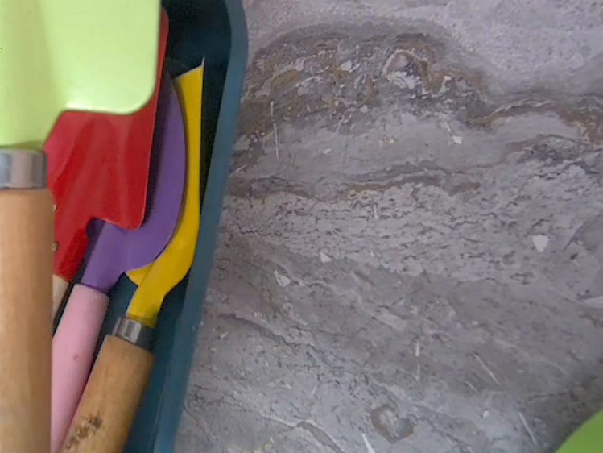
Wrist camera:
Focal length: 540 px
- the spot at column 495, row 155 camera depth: 255 mm.
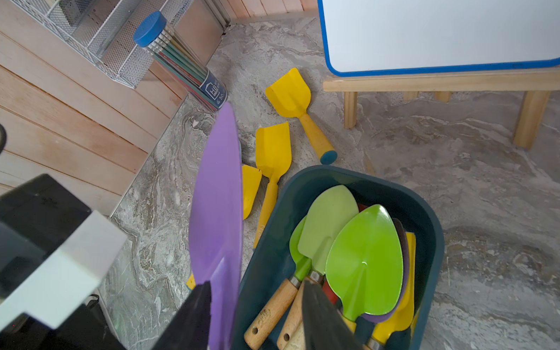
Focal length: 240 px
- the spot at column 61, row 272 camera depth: 83 mm.
